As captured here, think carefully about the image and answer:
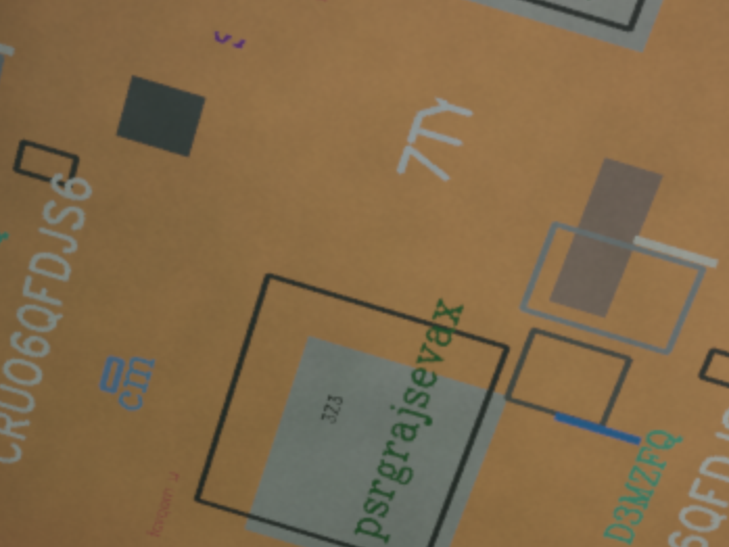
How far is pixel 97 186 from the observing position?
39.7 centimetres

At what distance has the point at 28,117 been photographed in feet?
1.287

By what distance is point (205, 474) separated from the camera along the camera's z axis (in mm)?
423

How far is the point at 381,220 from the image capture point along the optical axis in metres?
0.394

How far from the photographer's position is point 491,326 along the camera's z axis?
401mm

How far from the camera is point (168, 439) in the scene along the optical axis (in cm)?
42.0

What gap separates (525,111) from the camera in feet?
1.252

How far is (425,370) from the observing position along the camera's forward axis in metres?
0.407
